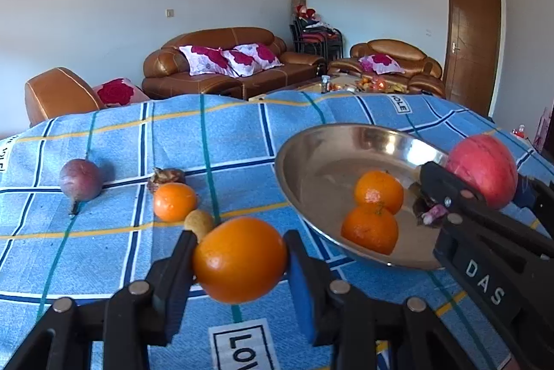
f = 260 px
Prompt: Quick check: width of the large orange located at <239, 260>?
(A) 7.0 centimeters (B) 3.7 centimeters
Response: (B) 3.7 centimeters

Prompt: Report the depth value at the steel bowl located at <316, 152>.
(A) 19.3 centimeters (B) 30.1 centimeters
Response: (B) 30.1 centimeters

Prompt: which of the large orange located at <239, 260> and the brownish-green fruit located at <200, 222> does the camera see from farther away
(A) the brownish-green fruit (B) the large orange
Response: (A) the brownish-green fruit

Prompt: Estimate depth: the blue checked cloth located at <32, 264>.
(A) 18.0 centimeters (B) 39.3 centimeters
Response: (A) 18.0 centimeters

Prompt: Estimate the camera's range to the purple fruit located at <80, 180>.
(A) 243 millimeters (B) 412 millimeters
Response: (A) 243 millimeters

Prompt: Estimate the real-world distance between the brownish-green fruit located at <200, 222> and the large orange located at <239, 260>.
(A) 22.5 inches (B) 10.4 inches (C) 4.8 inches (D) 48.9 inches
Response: (C) 4.8 inches

